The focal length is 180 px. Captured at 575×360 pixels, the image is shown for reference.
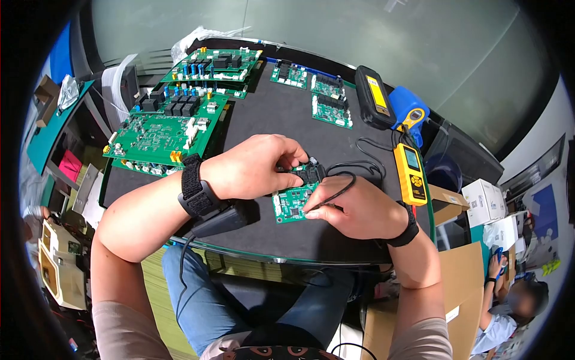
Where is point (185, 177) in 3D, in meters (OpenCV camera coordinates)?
(-0.112, -0.005, 0.153)

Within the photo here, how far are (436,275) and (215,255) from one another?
3.557 feet

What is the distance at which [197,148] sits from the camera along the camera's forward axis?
22.4cm

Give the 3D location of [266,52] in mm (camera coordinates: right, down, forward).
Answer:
(-141, -535, 612)

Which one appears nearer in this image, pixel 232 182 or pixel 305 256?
pixel 232 182

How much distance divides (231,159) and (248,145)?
0.083 ft

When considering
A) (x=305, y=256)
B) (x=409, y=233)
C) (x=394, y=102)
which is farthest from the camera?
(x=394, y=102)

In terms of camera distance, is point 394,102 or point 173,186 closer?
point 173,186

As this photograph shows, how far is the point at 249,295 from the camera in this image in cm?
53.9

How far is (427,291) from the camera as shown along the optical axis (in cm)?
23.1

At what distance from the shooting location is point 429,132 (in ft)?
2.872

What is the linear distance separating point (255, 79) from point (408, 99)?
381 mm

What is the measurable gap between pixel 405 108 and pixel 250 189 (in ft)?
1.386

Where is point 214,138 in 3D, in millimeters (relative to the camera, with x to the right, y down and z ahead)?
(-142, -72, 273)

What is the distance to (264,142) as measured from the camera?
0.196 metres

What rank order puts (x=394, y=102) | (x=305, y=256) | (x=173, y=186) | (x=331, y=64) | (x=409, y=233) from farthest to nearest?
(x=331, y=64) → (x=394, y=102) → (x=305, y=256) → (x=409, y=233) → (x=173, y=186)

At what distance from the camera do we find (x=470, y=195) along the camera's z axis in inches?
22.59

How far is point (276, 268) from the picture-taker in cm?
100.8

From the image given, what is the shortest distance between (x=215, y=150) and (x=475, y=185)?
96.8cm

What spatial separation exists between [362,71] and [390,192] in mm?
362

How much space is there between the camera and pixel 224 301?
47.2cm

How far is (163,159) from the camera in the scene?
202 millimetres
